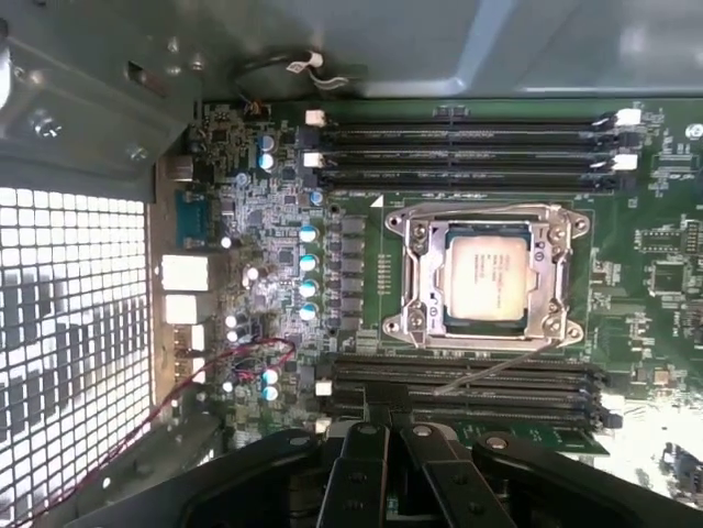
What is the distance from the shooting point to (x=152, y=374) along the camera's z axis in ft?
0.688

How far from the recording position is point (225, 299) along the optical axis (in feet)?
0.781

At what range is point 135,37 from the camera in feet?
0.465

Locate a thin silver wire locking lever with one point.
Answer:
(484, 374)

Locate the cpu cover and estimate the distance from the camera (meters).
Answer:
[489,226], 0.217 meters

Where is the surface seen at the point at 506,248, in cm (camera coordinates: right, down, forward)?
(7.7, -1.0, 21.5)

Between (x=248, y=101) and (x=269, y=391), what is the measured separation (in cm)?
14.8

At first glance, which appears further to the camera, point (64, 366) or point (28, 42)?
point (64, 366)

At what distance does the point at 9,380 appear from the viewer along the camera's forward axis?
0.437ft

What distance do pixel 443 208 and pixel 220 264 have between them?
0.119m

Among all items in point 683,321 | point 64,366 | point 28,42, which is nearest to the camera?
point 28,42

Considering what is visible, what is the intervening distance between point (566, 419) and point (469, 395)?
0.050m

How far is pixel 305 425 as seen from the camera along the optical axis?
0.239m

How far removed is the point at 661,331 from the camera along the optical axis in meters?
0.219

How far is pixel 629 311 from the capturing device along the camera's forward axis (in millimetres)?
220

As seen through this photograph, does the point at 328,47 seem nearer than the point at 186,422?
Yes

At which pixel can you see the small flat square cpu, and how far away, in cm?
(491,278), 21.7 cm

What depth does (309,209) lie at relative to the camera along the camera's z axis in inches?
9.03

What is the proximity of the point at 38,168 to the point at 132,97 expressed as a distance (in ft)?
0.126

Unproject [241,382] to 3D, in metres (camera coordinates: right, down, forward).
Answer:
(-0.062, 0.063, 0.243)
